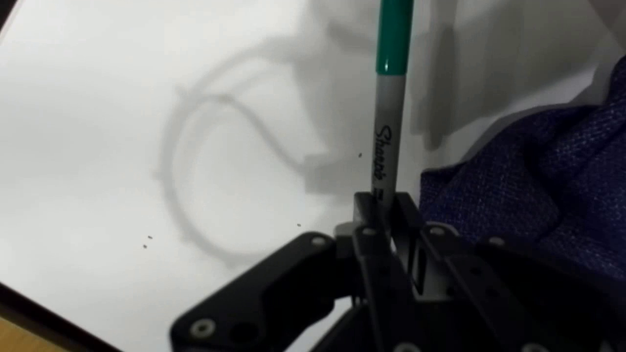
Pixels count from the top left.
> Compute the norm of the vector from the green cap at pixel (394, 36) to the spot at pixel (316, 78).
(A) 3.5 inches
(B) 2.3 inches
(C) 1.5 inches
(A) 3.5 inches
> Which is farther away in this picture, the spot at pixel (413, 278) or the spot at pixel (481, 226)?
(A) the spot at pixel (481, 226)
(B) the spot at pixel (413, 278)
(A) the spot at pixel (481, 226)
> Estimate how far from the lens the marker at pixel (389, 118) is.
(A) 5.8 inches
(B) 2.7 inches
(A) 5.8 inches
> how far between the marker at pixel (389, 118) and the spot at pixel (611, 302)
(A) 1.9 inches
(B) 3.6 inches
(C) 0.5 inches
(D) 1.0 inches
(B) 3.6 inches
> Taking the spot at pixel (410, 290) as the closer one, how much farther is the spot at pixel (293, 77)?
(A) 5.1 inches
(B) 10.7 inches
(A) 5.1 inches
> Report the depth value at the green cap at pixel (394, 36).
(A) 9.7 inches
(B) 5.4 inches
(B) 5.4 inches
